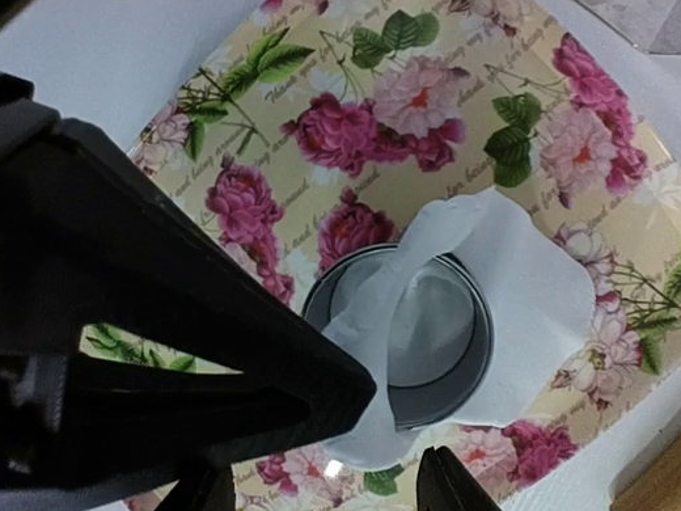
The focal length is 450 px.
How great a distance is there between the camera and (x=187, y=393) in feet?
0.276

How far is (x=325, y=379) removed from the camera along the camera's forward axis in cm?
8.2

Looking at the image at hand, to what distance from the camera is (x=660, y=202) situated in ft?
0.478

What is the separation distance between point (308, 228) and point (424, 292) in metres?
0.051

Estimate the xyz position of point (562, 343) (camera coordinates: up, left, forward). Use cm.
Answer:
(-3.4, -8.3, 15.4)

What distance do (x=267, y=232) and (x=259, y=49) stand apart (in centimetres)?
7.7

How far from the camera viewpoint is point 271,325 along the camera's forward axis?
0.230ft

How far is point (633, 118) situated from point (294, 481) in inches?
8.05

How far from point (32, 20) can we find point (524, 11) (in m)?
0.273

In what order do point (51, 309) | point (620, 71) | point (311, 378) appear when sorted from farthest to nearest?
point (620, 71) → point (311, 378) → point (51, 309)

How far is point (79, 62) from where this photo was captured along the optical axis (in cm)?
19.9

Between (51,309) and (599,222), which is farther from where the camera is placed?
(599,222)

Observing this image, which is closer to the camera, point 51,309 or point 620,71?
point 51,309

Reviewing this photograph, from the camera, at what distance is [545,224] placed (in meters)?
0.157

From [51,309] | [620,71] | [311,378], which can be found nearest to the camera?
[51,309]

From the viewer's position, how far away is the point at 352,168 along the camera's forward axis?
6.71 inches

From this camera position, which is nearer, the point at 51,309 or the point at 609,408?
the point at 51,309

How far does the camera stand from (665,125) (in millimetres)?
144

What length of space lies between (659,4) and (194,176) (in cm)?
21.7

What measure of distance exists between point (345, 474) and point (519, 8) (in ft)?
0.666

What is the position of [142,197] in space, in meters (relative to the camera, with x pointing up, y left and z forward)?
(0.008, 0.029, 0.061)

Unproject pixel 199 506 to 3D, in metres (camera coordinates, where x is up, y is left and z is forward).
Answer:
(-0.048, 0.026, 0.074)

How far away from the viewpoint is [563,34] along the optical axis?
0.137 metres
